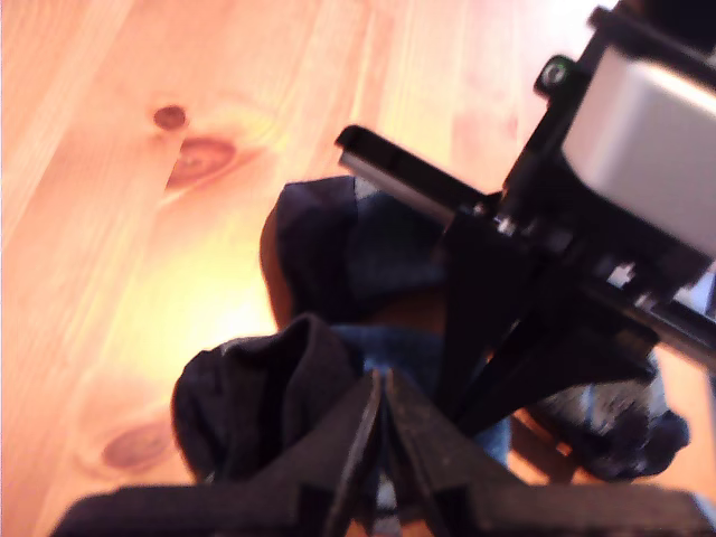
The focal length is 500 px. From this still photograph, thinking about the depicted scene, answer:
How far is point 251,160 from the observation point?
25.2cm

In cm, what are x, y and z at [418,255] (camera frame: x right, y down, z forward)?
(2.2, -1.1, 23.3)

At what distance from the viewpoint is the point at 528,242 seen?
0.156 meters

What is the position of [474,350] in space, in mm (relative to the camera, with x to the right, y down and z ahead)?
(36, 25, 175)

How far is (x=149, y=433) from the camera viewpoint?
193 mm

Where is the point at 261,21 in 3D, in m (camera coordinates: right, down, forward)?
(-0.061, -0.145, 0.286)

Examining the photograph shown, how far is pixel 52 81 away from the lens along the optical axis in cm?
23.0

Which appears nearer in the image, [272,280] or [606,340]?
[606,340]

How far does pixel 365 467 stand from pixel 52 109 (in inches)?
8.61

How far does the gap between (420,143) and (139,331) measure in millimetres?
183

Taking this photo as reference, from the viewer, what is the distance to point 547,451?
25.1cm

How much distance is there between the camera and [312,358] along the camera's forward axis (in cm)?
16.1

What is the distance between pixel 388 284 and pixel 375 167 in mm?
69

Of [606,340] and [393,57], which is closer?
[606,340]

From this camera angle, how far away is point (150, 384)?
19.9cm

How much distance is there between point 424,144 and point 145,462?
21.6 centimetres

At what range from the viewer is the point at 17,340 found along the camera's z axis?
0.188 metres

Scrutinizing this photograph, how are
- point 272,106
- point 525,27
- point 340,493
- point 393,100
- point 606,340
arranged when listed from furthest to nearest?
point 525,27
point 393,100
point 272,106
point 606,340
point 340,493

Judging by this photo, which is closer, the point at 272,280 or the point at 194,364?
the point at 194,364

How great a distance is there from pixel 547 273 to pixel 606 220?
0.073 ft

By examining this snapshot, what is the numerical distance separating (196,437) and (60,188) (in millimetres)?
120

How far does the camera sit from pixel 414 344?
0.768ft

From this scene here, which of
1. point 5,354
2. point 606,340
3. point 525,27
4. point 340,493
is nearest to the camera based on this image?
point 340,493
